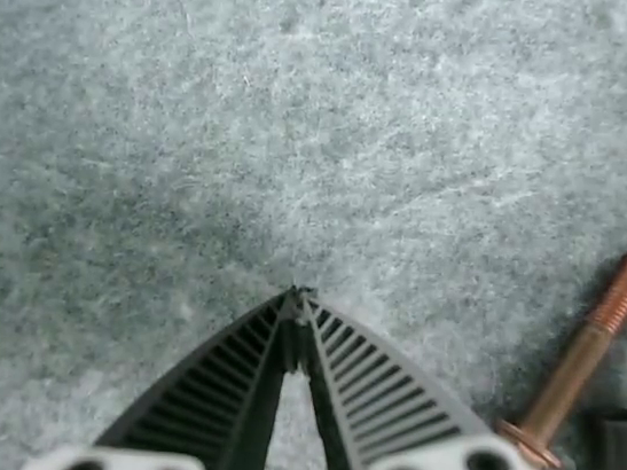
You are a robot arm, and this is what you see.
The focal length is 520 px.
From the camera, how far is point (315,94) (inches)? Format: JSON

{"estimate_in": 7}

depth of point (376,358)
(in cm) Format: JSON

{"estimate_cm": 10}

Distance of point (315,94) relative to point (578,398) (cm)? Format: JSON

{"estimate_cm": 12}

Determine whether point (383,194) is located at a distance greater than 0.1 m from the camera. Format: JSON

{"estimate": true}

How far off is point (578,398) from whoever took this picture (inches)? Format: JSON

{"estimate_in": 6}

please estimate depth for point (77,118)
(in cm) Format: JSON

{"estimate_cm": 17}

